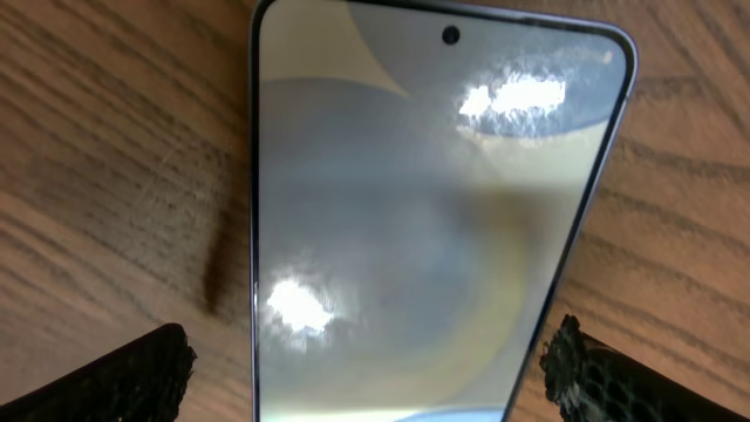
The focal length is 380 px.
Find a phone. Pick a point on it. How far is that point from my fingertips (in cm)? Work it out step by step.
Where the fingertips would meet: pixel (372, 346), depth ≈ 9.5 cm
Phone: pixel (434, 211), depth ≈ 9.0 cm
Ahead = object depth - fingertip depth = 9.0 - 9.5 = -0.5 cm
Right of the fingertips ≈ 1.5 cm
Down from the fingertips ≈ -3.4 cm
Total distance = √(ahead² + right² + down²) = √((-0.5)² + 1.5² + (-3.4)²) = 3.7 cm
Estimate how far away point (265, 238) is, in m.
0.093
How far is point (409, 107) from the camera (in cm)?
8.1
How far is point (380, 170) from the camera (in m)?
0.086
